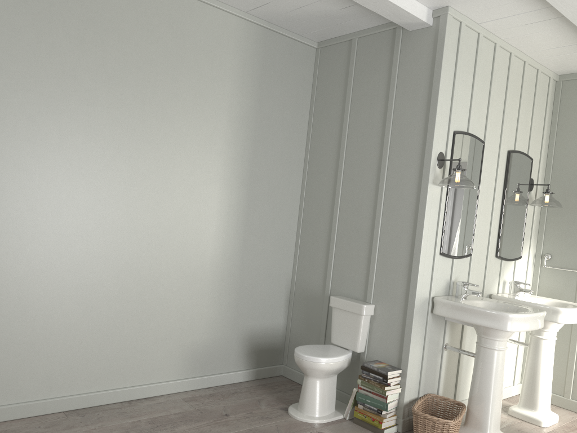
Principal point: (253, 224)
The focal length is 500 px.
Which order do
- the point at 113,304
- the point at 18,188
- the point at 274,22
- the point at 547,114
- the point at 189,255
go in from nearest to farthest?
the point at 18,188, the point at 113,304, the point at 189,255, the point at 274,22, the point at 547,114

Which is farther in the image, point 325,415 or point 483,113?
point 483,113

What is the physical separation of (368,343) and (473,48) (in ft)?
7.13

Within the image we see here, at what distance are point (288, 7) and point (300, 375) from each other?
9.12 ft

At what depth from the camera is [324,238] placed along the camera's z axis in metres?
3.91

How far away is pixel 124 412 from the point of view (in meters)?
3.12

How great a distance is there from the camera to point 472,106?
11.4 ft

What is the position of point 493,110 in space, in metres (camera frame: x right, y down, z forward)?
(1.77, -0.84, 3.67)

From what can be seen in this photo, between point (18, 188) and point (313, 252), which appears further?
point (313, 252)

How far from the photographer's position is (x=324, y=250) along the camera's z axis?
12.8 feet

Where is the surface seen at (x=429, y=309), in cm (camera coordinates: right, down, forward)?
(118, 57, 334)

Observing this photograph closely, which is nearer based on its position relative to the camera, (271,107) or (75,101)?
(75,101)

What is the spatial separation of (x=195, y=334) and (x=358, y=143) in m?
1.85

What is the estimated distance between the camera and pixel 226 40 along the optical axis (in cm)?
357

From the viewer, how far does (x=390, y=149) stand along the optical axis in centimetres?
348

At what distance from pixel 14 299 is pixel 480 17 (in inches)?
135

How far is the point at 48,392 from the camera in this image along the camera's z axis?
9.82ft

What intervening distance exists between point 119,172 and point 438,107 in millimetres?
2092

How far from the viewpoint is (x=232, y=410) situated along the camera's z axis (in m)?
3.34

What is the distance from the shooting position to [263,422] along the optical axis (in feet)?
10.5

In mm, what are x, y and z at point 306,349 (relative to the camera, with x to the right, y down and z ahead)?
(366, 862, 3436)

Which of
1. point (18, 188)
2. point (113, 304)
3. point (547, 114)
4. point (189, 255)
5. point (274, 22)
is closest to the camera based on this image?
point (18, 188)

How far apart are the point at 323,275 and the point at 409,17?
1.92 m
